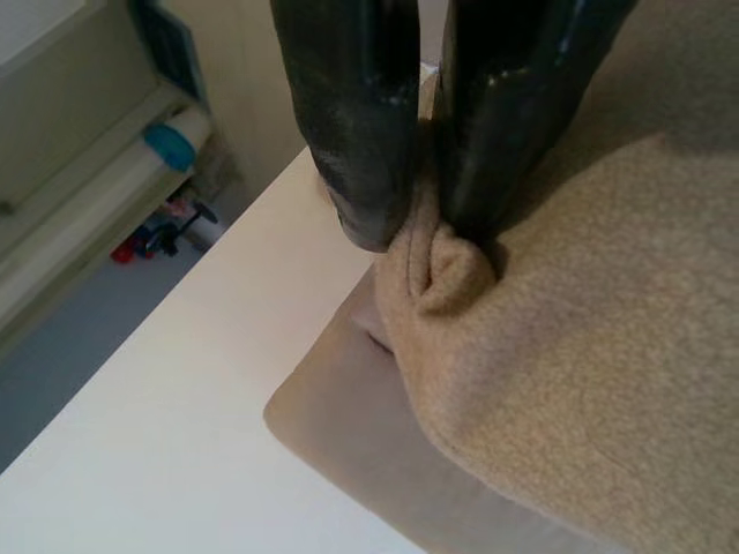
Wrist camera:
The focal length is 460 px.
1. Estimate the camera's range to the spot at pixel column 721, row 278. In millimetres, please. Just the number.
61
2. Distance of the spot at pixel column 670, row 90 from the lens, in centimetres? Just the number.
7.3
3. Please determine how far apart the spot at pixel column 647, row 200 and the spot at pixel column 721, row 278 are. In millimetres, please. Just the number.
14
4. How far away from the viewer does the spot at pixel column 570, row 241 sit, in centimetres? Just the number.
6.9
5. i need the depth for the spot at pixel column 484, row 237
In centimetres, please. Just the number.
8.2
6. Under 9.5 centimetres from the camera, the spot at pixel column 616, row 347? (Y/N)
Y
